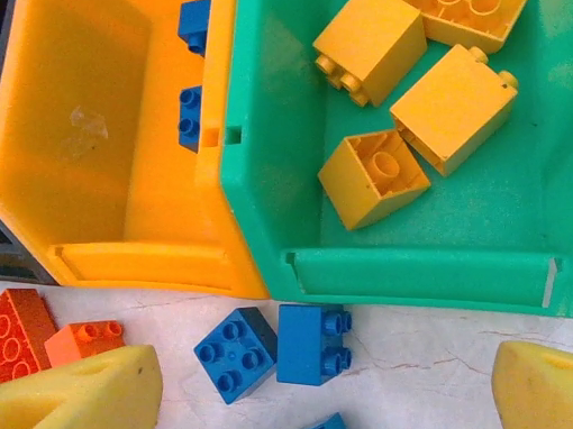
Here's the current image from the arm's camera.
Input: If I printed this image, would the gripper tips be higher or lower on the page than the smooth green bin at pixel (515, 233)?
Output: The gripper tips are lower in the image.
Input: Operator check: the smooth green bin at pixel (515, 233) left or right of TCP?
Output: Relative to my fingers, the smooth green bin at pixel (515, 233) is on my right.
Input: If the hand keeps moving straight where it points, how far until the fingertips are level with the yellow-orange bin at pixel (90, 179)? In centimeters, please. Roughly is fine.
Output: Ignoring sideways offset, the yellow-orange bin at pixel (90, 179) is ahead of the fingertips along the tool axis by 15 cm.
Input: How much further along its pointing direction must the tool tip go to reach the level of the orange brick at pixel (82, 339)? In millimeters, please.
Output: To be level with the orange brick at pixel (82, 339), the gripper must still advance 101 mm.
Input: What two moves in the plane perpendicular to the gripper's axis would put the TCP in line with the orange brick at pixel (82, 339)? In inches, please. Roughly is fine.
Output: The sideways and vertical offset from the gripper's axis to the orange brick at pixel (82, 339) is 5 in left and 4 in down.
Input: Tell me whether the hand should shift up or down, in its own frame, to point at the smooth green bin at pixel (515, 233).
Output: For pointing at the smooth green bin at pixel (515, 233), the required vertical shift in the gripper's frame is down.
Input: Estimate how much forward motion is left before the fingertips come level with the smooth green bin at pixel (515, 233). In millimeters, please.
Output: The gripper's remaining advance to be level with the smooth green bin at pixel (515, 233) is 94 mm.
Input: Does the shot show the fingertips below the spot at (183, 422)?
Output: No.
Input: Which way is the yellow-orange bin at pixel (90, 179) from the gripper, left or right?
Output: The lateral correction needed for the yellow-orange bin at pixel (90, 179) is to the left.
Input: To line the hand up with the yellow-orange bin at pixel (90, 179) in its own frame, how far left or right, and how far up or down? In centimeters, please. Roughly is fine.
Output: In gripper coordinates, pointing the fingers straight at the yellow-orange bin at pixel (90, 179) calls for a shift of 12 cm left and 2 cm down.
